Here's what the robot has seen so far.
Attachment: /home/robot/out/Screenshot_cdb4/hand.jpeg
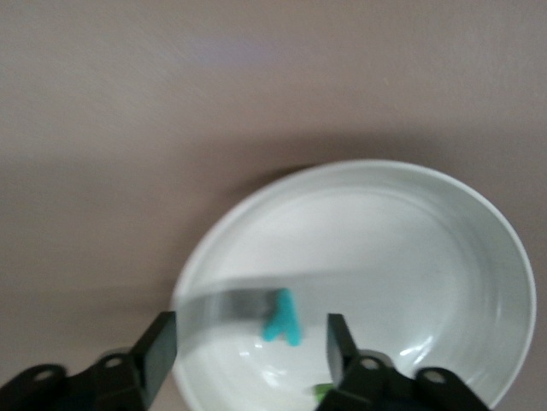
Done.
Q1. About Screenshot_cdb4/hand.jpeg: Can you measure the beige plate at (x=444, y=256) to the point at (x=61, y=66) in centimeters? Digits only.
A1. 22.5

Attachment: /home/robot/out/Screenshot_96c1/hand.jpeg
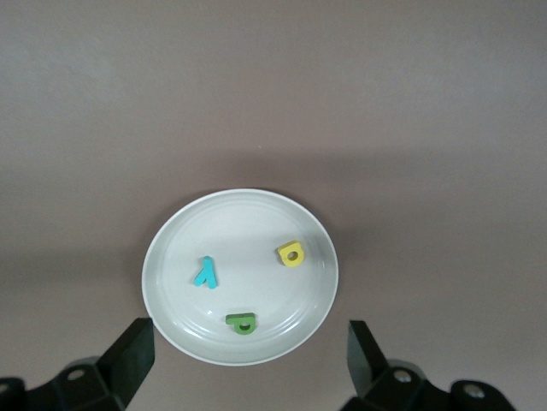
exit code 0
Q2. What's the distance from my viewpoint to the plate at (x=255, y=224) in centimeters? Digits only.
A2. 34.1

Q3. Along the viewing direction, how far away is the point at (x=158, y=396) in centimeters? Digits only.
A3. 38.5

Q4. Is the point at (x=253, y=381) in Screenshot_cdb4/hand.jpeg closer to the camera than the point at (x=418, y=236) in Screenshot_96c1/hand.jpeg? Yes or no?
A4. yes

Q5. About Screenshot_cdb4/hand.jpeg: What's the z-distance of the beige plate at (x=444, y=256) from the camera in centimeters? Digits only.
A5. 18.8

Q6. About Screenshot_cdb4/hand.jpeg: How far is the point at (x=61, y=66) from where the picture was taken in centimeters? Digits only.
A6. 16.1

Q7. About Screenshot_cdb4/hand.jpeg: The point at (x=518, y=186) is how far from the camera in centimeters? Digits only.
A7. 18.6

